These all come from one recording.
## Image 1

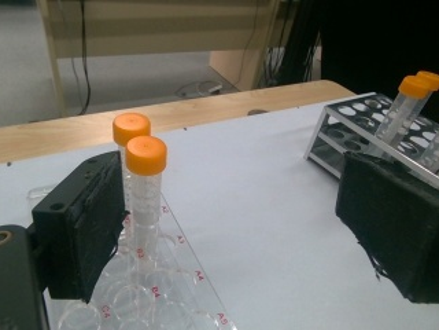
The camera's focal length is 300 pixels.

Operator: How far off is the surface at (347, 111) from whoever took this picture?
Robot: ~32.8 cm
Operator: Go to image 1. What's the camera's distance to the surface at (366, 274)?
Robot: ~25.9 cm
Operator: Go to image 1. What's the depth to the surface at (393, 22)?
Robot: ~109.6 cm
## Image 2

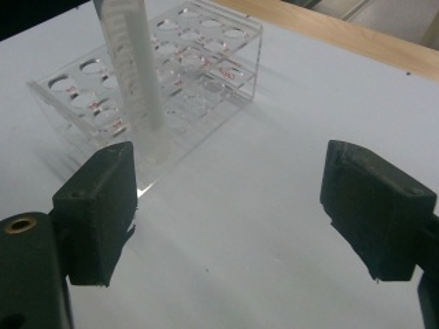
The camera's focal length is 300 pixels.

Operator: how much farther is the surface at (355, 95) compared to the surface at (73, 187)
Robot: ~21.7 cm
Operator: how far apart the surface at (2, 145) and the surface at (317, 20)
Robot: ~41.1 cm
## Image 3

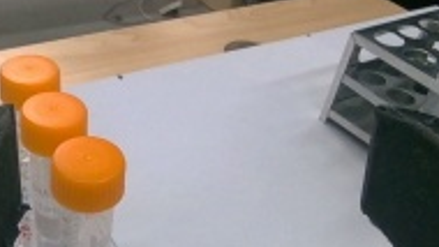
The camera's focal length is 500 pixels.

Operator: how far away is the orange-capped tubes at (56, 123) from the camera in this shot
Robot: ~14.4 cm
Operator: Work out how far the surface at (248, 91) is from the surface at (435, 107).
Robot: ~13.3 cm
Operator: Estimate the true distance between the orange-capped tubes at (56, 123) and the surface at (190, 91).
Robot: ~24.4 cm
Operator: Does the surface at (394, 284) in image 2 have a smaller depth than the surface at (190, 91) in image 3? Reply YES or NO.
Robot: YES
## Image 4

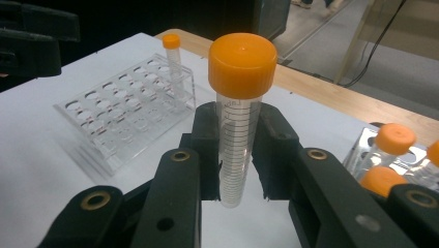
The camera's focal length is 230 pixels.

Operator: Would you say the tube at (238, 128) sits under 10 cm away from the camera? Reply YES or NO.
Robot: YES
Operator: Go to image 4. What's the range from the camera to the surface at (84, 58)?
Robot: ~47.1 cm
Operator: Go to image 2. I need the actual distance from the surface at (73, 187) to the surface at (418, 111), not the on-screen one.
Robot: ~30.2 cm
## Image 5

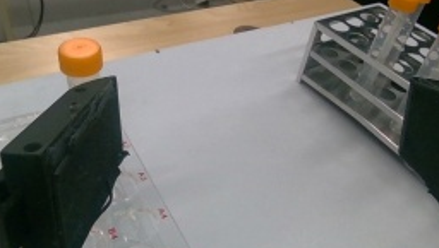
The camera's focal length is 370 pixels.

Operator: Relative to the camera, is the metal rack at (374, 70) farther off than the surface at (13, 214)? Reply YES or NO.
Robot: YES
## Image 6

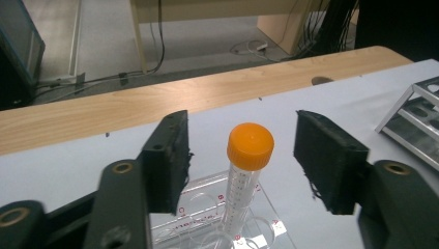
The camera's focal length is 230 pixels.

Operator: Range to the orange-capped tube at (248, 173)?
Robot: ~10.5 cm
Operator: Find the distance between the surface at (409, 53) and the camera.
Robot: ~101.3 cm
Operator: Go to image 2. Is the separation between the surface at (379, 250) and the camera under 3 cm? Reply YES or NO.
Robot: NO
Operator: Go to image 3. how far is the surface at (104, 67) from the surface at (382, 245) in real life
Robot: ~25.8 cm
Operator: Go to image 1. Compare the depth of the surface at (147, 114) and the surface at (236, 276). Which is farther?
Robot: the surface at (147, 114)
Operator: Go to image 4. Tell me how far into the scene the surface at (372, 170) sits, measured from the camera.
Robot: ~12.9 cm
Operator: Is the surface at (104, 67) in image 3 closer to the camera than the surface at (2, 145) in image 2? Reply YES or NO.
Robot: NO
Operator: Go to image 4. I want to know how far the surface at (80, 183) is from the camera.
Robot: ~26.8 cm
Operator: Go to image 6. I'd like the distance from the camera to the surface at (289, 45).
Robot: ~174.7 cm
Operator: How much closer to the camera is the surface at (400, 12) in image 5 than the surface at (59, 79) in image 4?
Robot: 13.6 cm
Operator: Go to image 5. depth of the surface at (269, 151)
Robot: ~31.8 cm
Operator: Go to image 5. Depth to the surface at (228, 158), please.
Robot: ~30.7 cm
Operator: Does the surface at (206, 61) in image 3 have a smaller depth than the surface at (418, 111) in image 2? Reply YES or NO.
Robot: NO
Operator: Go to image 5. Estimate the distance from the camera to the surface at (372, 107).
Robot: ~34.2 cm
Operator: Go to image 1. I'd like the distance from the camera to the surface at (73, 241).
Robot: ~6.3 cm
